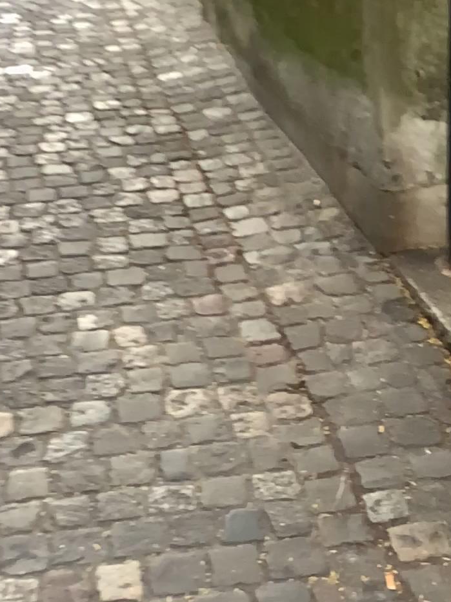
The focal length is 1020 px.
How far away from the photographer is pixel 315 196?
3.20 m

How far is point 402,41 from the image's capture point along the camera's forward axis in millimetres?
2547

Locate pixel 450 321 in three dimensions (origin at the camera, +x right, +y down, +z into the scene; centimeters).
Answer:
(54, 5, 245)

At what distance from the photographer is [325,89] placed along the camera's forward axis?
3.05 metres

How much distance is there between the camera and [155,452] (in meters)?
2.14

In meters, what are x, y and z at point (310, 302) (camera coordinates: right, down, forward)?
(0.22, 0.00, 2.64)

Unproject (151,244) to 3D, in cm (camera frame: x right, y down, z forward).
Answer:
(-22, -16, 298)

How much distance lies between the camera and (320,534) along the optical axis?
74.5 inches

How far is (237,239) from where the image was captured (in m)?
2.98

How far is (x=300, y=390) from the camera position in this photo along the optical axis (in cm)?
231

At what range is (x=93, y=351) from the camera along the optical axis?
2.49m

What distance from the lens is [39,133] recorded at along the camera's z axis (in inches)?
150
